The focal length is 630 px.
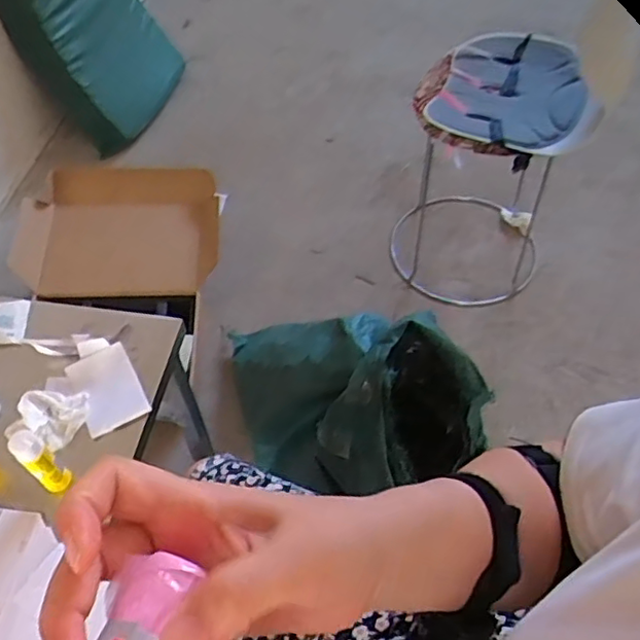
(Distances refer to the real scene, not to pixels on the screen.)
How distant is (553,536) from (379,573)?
0.15 meters

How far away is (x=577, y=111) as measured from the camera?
1.22 m

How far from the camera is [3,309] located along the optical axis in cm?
92.7

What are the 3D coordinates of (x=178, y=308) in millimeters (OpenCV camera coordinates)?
(-356, -30, 1589)

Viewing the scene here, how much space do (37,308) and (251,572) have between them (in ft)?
2.71

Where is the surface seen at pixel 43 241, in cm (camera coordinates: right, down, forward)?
(-68.0, -19.4, 155.5)

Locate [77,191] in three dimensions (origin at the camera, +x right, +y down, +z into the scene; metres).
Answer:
(-0.658, -0.348, 1.716)

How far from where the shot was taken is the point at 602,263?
155.8 centimetres

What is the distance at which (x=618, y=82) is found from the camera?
43.14 inches

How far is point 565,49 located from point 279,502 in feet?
4.30

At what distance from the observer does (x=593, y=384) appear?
1.41 m

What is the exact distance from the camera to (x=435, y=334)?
0.98 meters

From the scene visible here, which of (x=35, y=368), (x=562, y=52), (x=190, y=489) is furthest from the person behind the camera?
(x=562, y=52)

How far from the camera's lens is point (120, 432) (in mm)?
818

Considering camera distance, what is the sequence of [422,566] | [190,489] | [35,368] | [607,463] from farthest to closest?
[35,368]
[607,463]
[422,566]
[190,489]

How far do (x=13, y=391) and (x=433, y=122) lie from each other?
890 millimetres

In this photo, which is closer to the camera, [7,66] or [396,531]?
[396,531]

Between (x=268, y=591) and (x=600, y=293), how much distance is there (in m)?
1.48

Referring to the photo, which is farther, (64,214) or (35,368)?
(64,214)

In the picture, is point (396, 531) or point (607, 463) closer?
point (396, 531)

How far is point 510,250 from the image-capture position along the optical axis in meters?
1.68

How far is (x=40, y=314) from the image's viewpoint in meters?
0.93

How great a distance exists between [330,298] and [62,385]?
958 mm
